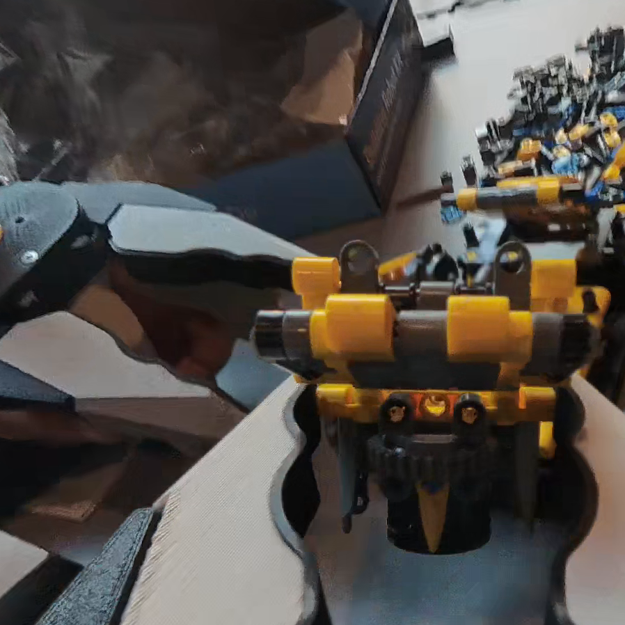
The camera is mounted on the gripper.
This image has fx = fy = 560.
Question: I need to know which of pixel (413,499) and pixel (387,178) is farther from the camera. Return JSON.
Answer: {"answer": "pixel (387,178)"}

Question: Does the gap between the lens and the yellow-grey block assembly near (427,342) exceed 40 mm? Return JSON.
Answer: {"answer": true}

Question: From this vantage point, how far off is pixel (111,500) in millimetres? No need to be exact. Return JSON.
Answer: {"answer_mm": 308}

Question: What is the depth value of pixel (289,195) in millimetres? No need to be exact. Return JSON.
Answer: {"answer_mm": 403}

Question: Pixel (51,587) is how far from the camera in millimetres? No need to be exact. Return JSON.
Answer: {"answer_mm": 375}

Question: how far away is pixel (319,226) from the camera in this shot
Measure in millimetres. No need to be exact. Return JSON.
Answer: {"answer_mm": 414}

